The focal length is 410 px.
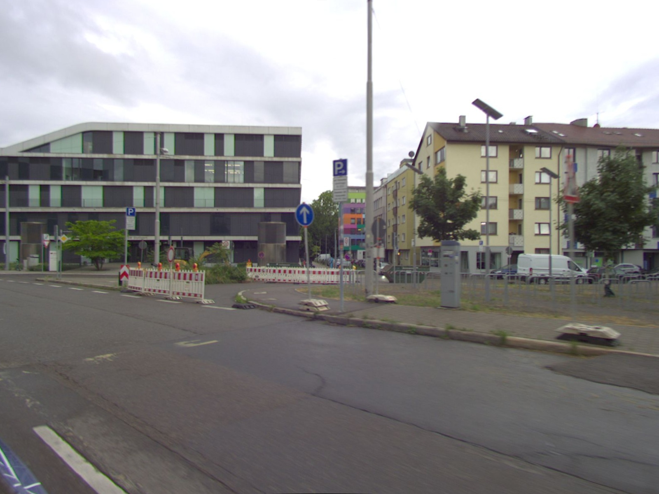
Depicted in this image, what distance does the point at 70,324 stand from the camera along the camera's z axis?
11435mm

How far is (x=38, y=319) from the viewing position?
493 inches

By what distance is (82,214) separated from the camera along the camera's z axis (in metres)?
55.1

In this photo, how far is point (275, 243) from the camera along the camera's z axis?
47354mm

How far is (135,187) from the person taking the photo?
55710mm

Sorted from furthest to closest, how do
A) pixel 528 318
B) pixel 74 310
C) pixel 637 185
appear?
pixel 637 185 → pixel 74 310 → pixel 528 318

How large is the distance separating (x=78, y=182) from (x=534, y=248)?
5794cm

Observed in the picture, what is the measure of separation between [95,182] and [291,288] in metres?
50.1

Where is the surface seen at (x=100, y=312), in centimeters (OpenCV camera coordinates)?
(-816, 227, 1456)

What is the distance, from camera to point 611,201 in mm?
17047

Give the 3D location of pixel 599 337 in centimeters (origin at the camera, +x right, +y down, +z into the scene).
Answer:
(423, 138, 648)

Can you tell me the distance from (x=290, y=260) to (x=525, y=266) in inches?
1259

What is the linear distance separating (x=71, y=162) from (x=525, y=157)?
2256 inches

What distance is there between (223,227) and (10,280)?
2375 centimetres

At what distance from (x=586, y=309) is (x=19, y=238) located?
2538 inches

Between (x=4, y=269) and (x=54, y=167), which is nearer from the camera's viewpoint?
(x=4, y=269)

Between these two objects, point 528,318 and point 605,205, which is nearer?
point 528,318

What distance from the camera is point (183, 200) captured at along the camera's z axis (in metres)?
56.3

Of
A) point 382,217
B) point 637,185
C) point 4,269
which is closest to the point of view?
point 637,185

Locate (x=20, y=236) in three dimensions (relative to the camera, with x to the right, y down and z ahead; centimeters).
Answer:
(-3610, -118, 4763)

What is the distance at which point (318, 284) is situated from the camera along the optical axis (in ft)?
111

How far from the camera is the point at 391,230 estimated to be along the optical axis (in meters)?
70.4

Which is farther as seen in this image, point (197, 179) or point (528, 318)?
point (197, 179)
